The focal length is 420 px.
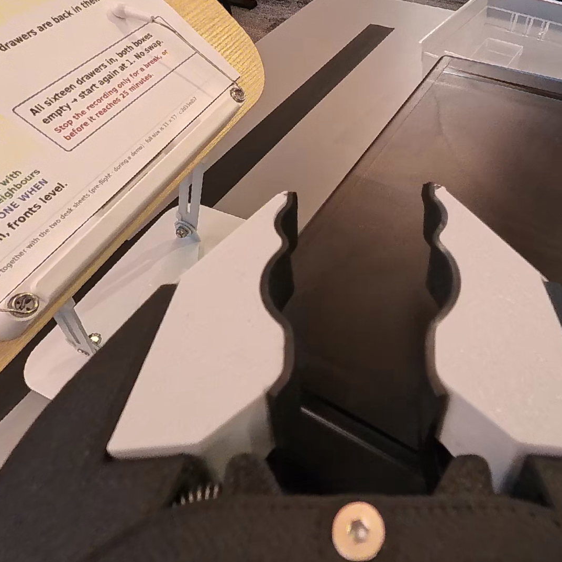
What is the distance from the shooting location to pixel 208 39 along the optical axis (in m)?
0.33

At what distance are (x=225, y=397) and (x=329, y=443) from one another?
0.226ft

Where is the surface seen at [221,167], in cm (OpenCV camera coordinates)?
(-6.8, -14.5, 53.7)

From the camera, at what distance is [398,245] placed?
0.17m

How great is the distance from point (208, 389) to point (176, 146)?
236 millimetres

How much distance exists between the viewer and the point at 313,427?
0.14 m

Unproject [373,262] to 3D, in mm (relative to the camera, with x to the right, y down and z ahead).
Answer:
(38, -8, 164)

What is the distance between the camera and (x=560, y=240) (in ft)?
0.50

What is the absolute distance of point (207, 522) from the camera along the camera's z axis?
56 millimetres

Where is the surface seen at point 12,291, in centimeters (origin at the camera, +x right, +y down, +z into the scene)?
(-12.6, 0.2, 23.8)

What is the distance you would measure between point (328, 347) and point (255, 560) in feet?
0.33

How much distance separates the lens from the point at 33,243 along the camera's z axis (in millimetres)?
247

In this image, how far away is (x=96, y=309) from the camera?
1.438 ft

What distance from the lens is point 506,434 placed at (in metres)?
0.06

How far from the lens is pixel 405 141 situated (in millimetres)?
201
